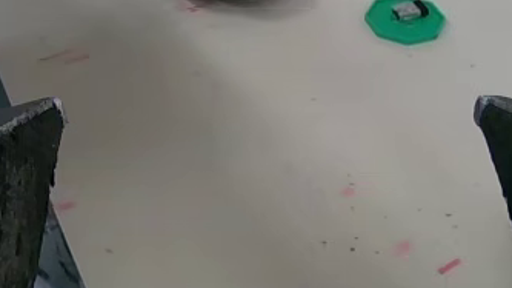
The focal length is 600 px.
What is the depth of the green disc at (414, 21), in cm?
37.0
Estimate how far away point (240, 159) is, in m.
0.300
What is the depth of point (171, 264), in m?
0.260
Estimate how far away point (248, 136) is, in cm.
31.2
